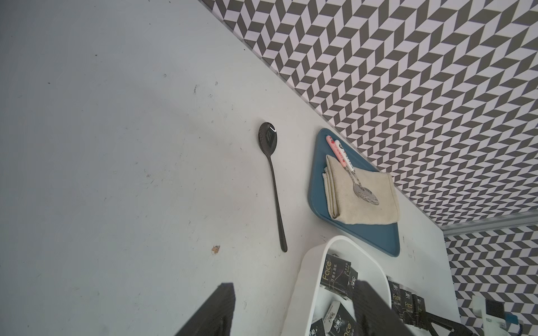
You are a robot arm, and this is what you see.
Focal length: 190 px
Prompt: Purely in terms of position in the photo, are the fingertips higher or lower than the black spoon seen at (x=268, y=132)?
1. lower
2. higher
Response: 1

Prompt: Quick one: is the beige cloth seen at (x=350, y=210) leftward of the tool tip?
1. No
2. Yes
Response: 1

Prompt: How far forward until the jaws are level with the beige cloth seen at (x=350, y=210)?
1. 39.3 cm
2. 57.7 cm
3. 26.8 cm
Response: 3

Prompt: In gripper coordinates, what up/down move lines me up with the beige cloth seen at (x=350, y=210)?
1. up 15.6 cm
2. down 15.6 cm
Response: 2

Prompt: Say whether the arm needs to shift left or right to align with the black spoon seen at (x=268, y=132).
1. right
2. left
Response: 2

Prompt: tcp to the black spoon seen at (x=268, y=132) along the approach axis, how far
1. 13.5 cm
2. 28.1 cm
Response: 2

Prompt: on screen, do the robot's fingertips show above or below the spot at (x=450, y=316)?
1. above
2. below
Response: 1

